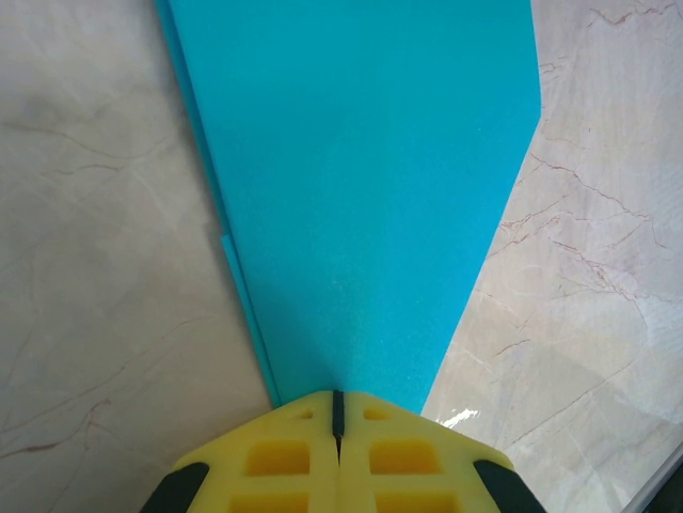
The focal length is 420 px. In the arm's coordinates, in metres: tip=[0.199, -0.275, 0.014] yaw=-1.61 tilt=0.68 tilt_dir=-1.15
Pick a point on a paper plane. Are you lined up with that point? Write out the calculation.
Paper plane: pixel (363, 192)
Where the gripper would land if lowered vertically: (331, 411)
Gap right in the picture ≈ 0.006 m
Gap up in the picture ≈ 0.048 m
Picture right, in the arm's axes = (cos(yaw), sin(yaw)) = (cos(-1.61), sin(-1.61)) = (-0.039, -0.999)
Picture up, in the arm's axes = (-sin(yaw), cos(yaw)) = (0.999, -0.039)
Move = gap right · picture right + gap up · picture up = 0.006 · (-0.039, -0.999) + 0.048 · (0.999, -0.039) = (0.048, -0.008) m
New position = tip + move = (0.199, -0.275) + (0.048, -0.008) = (0.247, -0.283) m
Length of the move = √(0.048² + (-0.008)²) = 0.049 m
Lined up (within 0.02 m)? 0.049 ≥ 0.02, so no
